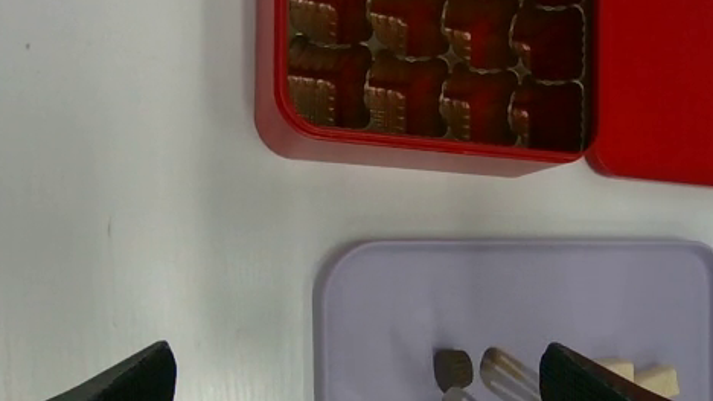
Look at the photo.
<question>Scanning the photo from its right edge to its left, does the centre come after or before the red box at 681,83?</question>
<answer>after</answer>
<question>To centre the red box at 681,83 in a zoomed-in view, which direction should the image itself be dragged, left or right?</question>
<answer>left</answer>
